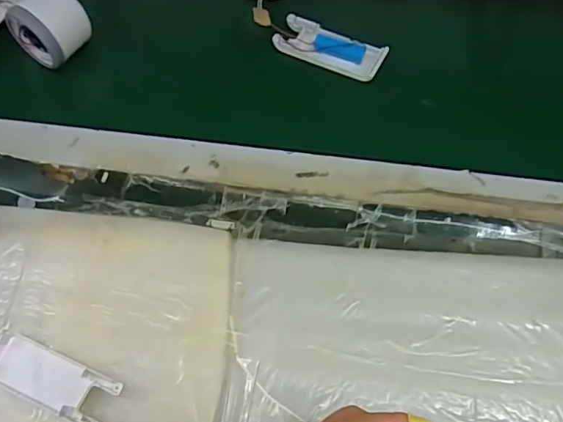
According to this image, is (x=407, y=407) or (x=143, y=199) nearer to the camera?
(x=407, y=407)

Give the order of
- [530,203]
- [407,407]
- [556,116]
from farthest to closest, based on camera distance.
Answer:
[556,116], [530,203], [407,407]

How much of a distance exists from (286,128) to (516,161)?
376 millimetres

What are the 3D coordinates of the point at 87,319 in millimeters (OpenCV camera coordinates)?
(-148, 84, 368)

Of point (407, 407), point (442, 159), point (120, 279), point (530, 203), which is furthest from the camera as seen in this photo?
point (442, 159)

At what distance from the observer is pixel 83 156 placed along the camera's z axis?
1.502ft

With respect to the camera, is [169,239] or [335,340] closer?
[335,340]

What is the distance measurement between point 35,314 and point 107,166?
0.146m

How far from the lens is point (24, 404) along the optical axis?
0.336m

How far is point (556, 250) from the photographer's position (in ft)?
1.284

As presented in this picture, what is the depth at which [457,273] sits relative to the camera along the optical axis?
0.384 meters

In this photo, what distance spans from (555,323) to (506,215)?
9.4 centimetres

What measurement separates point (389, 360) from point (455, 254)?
0.103 meters

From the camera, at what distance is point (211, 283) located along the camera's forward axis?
383 mm

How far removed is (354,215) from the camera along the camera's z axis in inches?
16.52

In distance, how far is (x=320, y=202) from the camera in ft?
1.397

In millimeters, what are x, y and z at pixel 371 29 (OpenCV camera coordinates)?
(148, -292, 881)

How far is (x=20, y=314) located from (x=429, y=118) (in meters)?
0.691

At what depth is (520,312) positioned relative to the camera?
368mm

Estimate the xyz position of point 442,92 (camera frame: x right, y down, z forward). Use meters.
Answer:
(0.258, -0.184, 0.842)

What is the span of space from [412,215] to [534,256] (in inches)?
3.89

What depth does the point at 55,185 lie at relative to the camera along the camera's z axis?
439mm

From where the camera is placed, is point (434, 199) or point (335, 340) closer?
point (335, 340)
